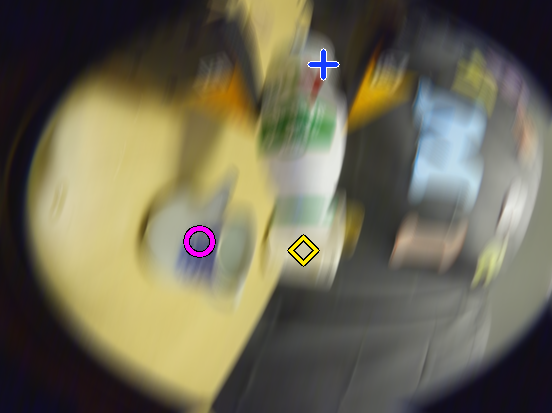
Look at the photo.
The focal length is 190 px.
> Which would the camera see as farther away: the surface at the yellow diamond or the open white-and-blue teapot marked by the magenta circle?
The surface at the yellow diamond.
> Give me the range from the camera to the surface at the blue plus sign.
9.4 cm.
